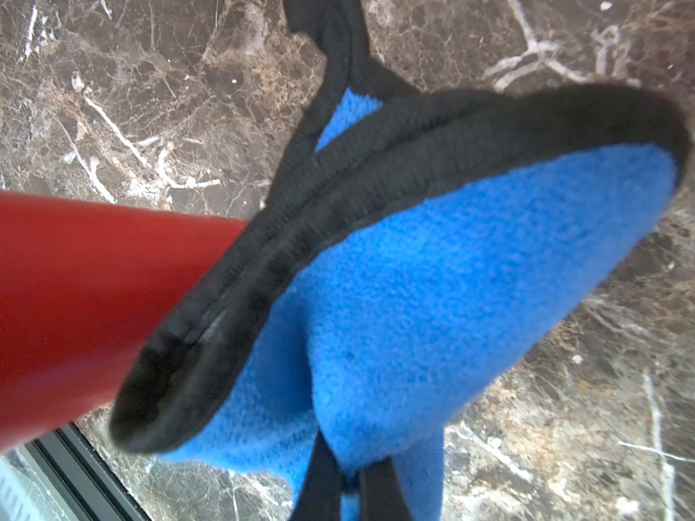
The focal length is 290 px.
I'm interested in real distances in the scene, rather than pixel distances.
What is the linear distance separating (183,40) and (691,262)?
314mm

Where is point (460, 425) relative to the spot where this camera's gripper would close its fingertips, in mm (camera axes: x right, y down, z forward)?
(61, 35, 66)

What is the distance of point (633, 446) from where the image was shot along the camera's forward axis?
0.138m

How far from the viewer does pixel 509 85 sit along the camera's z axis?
0.481ft

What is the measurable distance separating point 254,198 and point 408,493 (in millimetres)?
168

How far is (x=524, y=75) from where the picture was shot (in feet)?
0.474

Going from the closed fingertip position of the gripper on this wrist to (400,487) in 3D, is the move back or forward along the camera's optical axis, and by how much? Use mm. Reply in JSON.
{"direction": "back", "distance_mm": 28}

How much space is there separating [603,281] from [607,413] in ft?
0.196

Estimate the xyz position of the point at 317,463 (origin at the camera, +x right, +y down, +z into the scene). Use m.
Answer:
(-0.007, 0.046, 0.071)

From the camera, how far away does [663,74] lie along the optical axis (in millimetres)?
129

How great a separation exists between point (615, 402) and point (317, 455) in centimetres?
15.3

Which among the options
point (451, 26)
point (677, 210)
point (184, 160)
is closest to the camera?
point (677, 210)

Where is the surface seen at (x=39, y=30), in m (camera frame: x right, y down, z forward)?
(-0.259, -0.181, 0.247)

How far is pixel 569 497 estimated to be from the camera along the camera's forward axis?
0.482 ft

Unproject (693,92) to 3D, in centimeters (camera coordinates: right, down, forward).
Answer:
(15.2, -6.9, 12.6)

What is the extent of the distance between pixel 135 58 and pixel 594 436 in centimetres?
36.4

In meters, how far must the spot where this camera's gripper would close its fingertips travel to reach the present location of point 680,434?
0.158

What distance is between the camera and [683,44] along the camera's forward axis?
0.126 meters

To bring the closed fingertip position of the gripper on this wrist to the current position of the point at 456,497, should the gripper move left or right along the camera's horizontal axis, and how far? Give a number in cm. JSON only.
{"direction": "right", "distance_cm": 5.9}

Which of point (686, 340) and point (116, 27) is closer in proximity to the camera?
point (686, 340)

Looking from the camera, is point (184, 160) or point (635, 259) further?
point (184, 160)

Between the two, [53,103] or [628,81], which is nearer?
[628,81]

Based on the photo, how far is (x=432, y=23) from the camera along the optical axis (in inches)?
6.14

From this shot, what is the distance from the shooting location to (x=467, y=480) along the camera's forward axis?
16.1 cm

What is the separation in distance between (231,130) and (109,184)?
0.389 ft

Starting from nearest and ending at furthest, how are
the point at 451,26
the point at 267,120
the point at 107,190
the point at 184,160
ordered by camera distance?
the point at 451,26 → the point at 267,120 → the point at 184,160 → the point at 107,190

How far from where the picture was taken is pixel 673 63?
0.127 m
